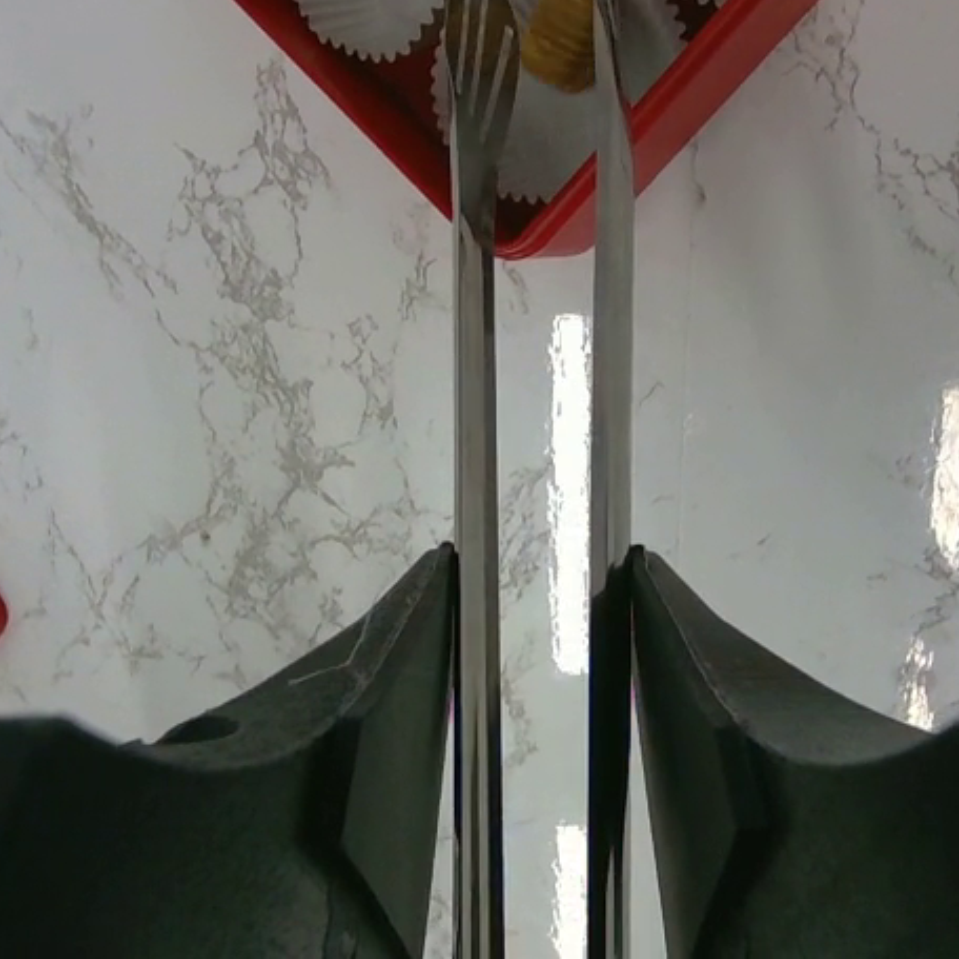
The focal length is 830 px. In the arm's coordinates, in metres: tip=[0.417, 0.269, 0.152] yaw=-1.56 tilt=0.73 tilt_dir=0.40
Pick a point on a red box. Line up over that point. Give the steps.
Red box: pixel (383, 97)
Spot straight below the gripper: (675, 438)
Gap right in the picture ≈ -0.086 m
Gap up in the picture ≈ 0.108 m
Picture right, in the arm's axes = (cos(yaw), sin(yaw)) = (cos(-1.56), sin(-1.56)) = (0.011, -1.000)
Picture up, in the arm's axes = (-sin(yaw), cos(yaw)) = (1.000, 0.011)
Move = gap right · picture right + gap up · picture up = -0.086 · (0.011, -1.000) + 0.108 · (1.000, 0.011) = (0.107, 0.087) m
Goal = tip + move = (0.417, 0.269) + (0.107, 0.087) = (0.524, 0.356) m
Distance to move = √(0.107² + 0.087²) = 0.138 m
Lined up to begin with (within 0.02 m)? 0.138 ≥ 0.02, so no
